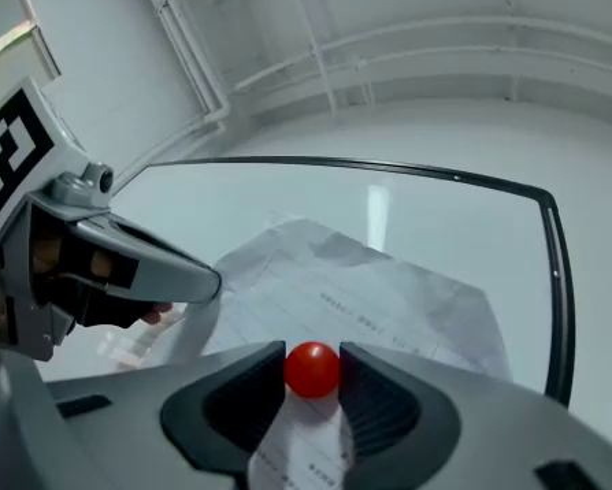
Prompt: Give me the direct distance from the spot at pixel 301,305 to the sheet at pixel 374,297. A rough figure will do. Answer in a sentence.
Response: From the spot at pixel 301,305 to the sheet at pixel 374,297 it is 0.05 m.

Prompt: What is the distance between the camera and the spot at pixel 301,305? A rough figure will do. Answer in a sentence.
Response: The spot at pixel 301,305 is at a depth of 0.13 m.

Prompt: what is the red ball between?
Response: it's between the two dark gripper fingertips at the bottom of the view.

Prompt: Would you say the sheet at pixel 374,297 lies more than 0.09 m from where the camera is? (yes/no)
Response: yes

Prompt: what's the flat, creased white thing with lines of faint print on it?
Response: it's a sheet of paper with printed text.

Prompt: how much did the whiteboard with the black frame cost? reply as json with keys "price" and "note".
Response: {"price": null, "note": "can't tell the price from a photo"}

